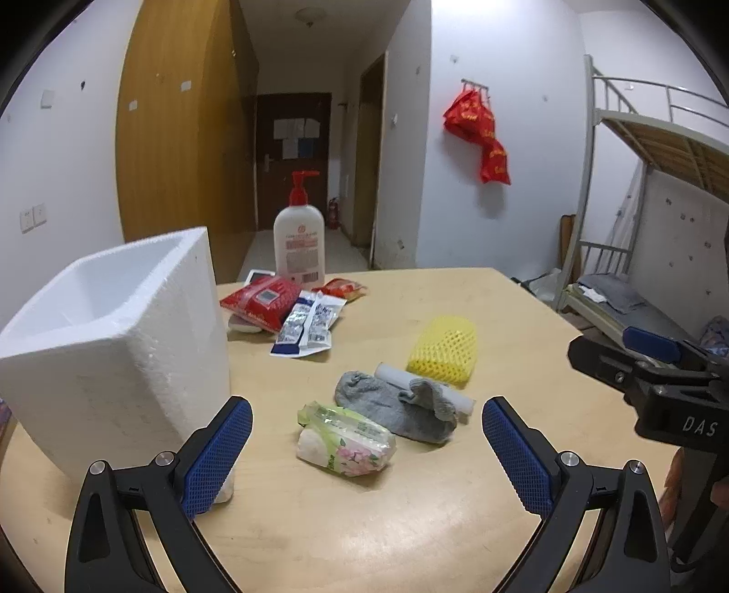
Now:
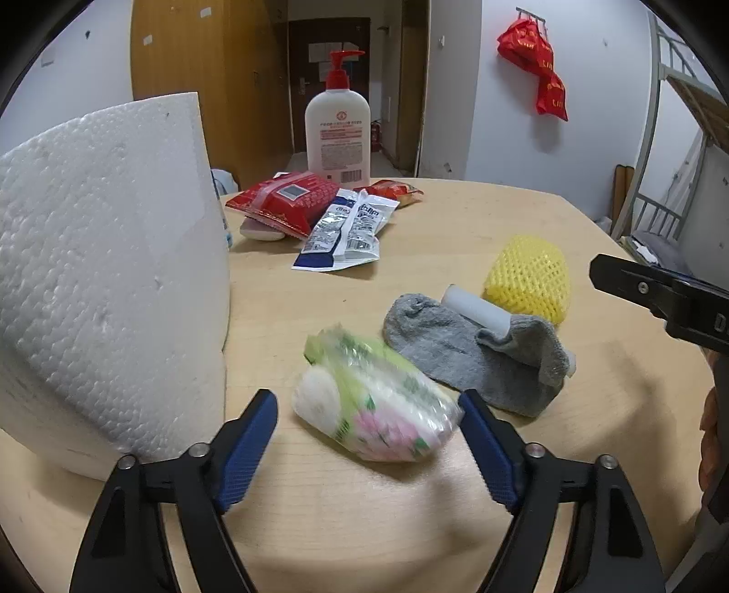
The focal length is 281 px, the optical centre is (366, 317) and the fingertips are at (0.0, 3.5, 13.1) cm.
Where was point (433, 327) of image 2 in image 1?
[367, 392]
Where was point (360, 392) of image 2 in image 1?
[335, 437]
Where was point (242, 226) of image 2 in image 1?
[229, 320]
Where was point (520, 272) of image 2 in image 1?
[433, 347]
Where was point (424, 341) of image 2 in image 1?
[362, 401]
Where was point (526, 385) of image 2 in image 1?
[435, 423]
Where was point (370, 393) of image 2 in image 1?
[341, 436]
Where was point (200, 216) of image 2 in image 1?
[214, 324]
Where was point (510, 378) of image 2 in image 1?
[424, 420]
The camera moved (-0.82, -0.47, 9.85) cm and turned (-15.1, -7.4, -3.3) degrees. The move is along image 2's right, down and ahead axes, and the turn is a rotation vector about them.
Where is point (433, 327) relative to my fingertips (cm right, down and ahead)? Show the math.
In image 1: (367, 392)
Lens distortion: small
With the camera's turn undone = (367, 392) rotated by (15.1, 7.4, 3.3) degrees = (401, 317)
Disparity in x = 401 - 433 = -32 px
Pixels from centre = 401 - 366 = 35 px
Depth = (focal length * move right - pixels from centre * move ahead) / disparity = (281 * (-0.82) - 35 * 9.85) / (-32) = (-230.42 - 344.75) / (-32) = -575.17 / (-32) = 18.0 cm
Right of the camera = (x - centre x) * depth / focal length = (433 - 366) * 18.0 / 281 = 4.3 cm
Down from the camera = (y - centre y) * depth / focal length = (327 - 317) * 18.0 / 281 = 0.6 cm
Offset = (right, down, depth) - fingertips = (4.3, 0.6, 18.0) - (0.0, 3.5, 13.1) = (4.3, -2.9, 4.9) cm
Would the fingertips close on that exact spot? no
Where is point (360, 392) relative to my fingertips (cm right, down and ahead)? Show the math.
In image 1: (335, 437)
Lens distortion: too large to triangulate
Depth by eye ≈ 11.7 cm
Right of the camera = (x - centre x) * depth / focal length = (360 - 366) * 11.7 / 281 = -0.2 cm
Down from the camera = (y - centre y) * depth / focal length = (392 - 317) * 11.7 / 281 = 3.1 cm
Offset = (right, down, depth) - fingertips = (-0.2, 3.1, 11.7) - (0.0, 3.5, 13.1) = (-0.2, -0.4, -1.4) cm
Would the fingertips close on that exact spot? yes
